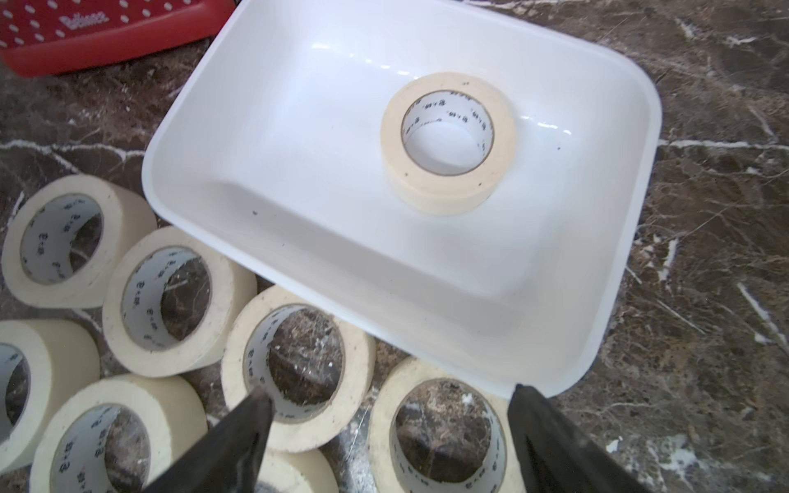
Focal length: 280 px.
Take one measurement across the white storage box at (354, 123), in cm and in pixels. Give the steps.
Physical span: about 35.3 cm
Edges: (207, 50), (627, 259)
Span in pixels = sqrt((627 - 207)^2 + (259 - 50)^2) = 469 px
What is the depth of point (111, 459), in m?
0.244
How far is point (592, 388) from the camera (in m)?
0.224
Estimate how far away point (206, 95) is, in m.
0.241
